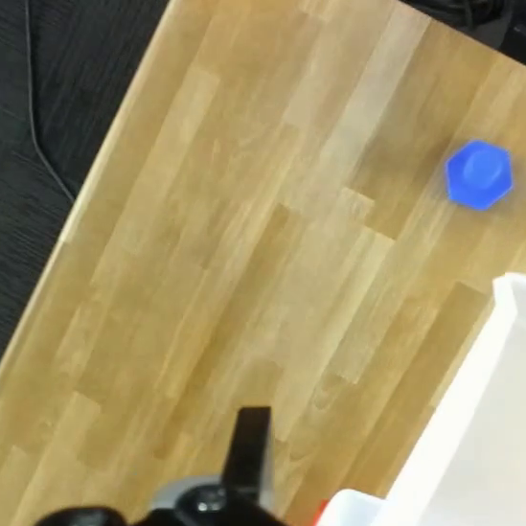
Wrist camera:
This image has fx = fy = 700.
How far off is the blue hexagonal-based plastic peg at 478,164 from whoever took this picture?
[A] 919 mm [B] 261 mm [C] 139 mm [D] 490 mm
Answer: D
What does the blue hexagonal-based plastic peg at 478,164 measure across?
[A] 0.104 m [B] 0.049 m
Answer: B
